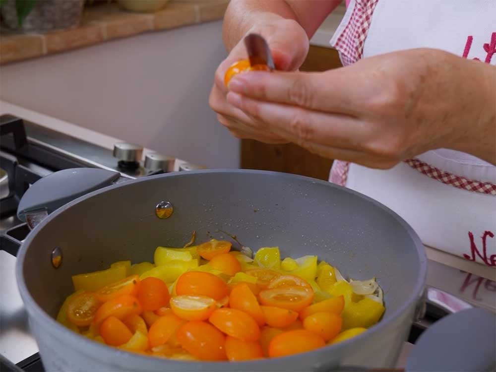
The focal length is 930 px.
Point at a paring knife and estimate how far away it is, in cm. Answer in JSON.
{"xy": [258, 50], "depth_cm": 58.6}
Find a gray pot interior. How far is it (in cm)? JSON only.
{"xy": [229, 212], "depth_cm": 67.5}
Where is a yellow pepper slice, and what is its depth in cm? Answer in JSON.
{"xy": [98, 279], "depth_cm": 62.8}
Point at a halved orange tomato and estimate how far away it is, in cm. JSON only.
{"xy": [287, 297], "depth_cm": 58.9}
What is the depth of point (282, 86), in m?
0.565
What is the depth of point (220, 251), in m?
0.667
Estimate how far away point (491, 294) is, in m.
0.687
